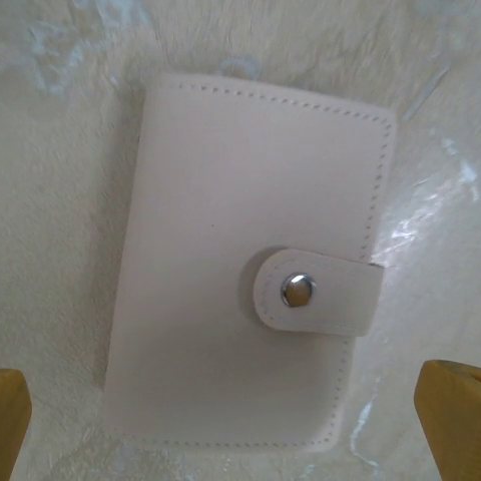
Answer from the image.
<question>How distant is the closed card holder @ (249,271) from the gripper fingertips, in metres? No need to be exact.</question>
<answer>Around 0.03 metres, I'd say.</answer>
